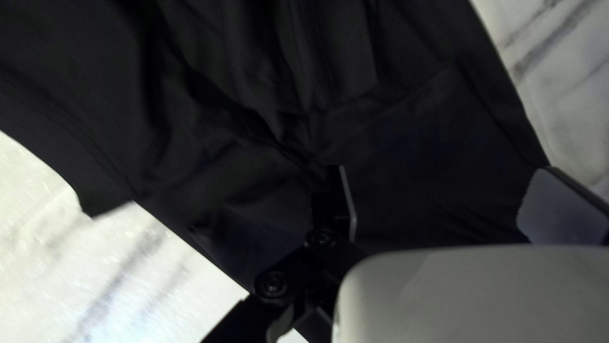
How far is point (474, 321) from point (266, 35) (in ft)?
0.50

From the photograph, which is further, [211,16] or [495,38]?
[495,38]

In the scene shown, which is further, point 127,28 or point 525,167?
point 525,167

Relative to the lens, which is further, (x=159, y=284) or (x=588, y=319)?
(x=159, y=284)

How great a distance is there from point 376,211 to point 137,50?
0.19m

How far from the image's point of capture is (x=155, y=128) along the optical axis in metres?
0.20

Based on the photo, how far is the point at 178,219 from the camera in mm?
240

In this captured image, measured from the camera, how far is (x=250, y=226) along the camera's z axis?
24.9cm

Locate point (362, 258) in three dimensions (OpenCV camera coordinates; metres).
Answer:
(0.020, 0.025, 0.098)

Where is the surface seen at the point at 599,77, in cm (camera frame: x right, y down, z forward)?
(20.4, -6.4, 22.3)

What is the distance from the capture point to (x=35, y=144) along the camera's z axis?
20.5 centimetres

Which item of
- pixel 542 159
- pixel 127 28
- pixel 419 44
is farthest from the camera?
pixel 542 159

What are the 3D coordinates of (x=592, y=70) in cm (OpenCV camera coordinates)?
(19.6, -6.8, 22.0)

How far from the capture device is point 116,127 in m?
0.20

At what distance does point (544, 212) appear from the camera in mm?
136

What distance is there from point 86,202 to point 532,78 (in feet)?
1.00

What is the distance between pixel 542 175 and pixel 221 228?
0.20 m

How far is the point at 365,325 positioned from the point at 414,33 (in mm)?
183

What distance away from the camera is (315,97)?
0.19 metres

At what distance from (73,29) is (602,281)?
22.0 cm

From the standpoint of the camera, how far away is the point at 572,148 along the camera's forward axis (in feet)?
0.81

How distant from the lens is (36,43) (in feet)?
0.55

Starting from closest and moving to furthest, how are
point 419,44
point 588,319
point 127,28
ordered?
point 588,319 → point 127,28 → point 419,44
